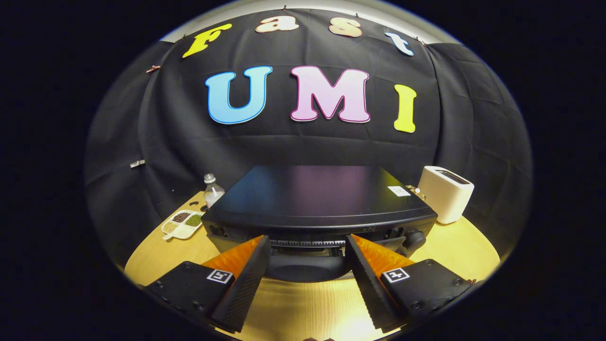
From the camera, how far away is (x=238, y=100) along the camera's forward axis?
568 mm

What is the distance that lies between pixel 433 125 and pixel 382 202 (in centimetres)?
95.9

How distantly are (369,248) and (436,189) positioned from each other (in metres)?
0.49

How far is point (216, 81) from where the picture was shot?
50.4 cm

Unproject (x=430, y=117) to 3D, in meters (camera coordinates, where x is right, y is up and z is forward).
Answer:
(0.785, 0.436, 0.678)

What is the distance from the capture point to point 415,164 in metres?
0.78

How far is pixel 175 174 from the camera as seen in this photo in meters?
0.60

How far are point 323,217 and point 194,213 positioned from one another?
0.52 metres

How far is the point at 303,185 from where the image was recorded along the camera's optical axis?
26.7cm

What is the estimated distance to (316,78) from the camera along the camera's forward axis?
0.57m

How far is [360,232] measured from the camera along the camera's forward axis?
16.8cm

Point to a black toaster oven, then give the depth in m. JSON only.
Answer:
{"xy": [316, 203], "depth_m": 0.213}

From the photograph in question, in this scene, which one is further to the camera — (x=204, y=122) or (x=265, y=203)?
(x=204, y=122)

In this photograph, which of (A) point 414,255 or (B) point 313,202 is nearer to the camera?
(B) point 313,202

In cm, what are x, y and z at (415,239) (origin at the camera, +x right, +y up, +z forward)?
(15.8, -10.5, 16.7)

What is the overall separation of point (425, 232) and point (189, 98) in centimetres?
100.4

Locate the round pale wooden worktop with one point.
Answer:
(303, 307)

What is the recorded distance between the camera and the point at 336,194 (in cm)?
23.6

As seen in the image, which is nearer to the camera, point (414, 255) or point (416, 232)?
point (416, 232)
